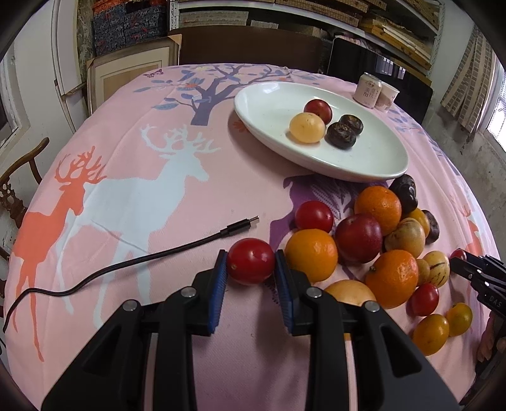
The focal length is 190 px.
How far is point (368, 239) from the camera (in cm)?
11.8
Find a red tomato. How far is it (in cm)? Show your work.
Position in the image: (250, 259)
Edge pixels: (226, 261), (274, 261)
Size in the image = 274 - 226 = 48 px
Actual size ≈ 2.8 cm
Distance from the camera = focal length × actual size / size in the image = 190 × 2.8 / 48 = 11.1 cm
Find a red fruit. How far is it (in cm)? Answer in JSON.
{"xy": [359, 239], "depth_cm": 12.0}
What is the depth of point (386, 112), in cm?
41.4
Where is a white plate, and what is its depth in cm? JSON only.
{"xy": [266, 107], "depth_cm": 26.3}
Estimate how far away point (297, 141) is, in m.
0.217
